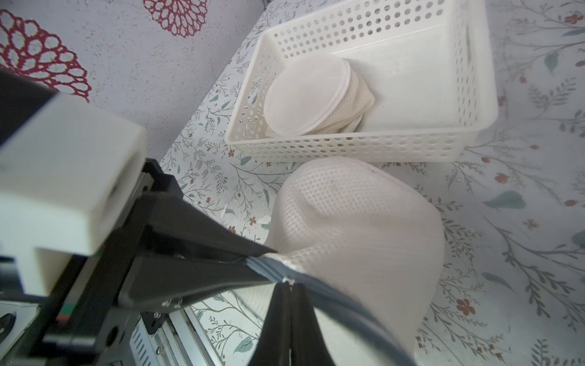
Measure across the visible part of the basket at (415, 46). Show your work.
Real size ≈ 35.0 cm
Edge pixels: (244, 80), (494, 80)
Size in the image = 494 - 244 = 250 px
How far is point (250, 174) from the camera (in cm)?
40.6
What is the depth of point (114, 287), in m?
0.10
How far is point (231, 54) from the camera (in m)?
0.69
